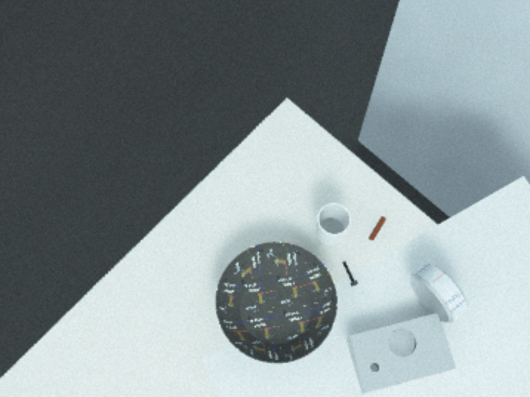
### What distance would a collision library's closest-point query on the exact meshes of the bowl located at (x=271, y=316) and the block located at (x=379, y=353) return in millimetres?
29

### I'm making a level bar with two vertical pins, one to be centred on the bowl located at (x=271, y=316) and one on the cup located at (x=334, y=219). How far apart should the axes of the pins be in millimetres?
143

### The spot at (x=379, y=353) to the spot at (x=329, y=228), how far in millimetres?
200

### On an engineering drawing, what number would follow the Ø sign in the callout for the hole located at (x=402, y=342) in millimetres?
39

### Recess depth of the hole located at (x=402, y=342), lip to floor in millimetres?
15

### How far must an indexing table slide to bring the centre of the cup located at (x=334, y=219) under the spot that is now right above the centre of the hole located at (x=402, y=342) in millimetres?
193

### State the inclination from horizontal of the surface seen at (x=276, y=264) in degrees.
52

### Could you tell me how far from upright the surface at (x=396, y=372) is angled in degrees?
90

